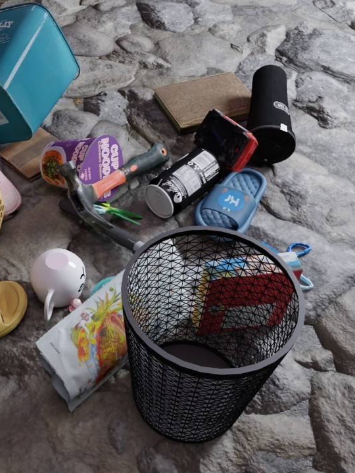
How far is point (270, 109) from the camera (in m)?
1.206
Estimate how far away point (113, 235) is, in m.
1.039
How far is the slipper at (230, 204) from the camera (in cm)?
113.4
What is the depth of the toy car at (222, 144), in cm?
120.4
